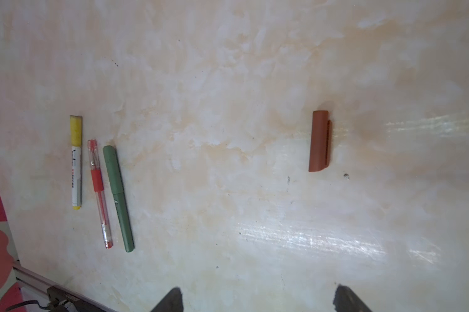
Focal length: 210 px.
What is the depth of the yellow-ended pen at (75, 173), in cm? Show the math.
Physical size ≈ 14.0 cm
Endpoints: (75, 116), (75, 209)
Apparent size = 209 − 116 = 93 px
Distance from the camera = focal length × physical size / apparent size = 210 × 14.0 / 93 = 31.6 cm
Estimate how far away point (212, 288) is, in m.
0.245
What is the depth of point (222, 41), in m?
0.181
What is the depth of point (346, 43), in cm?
14.2
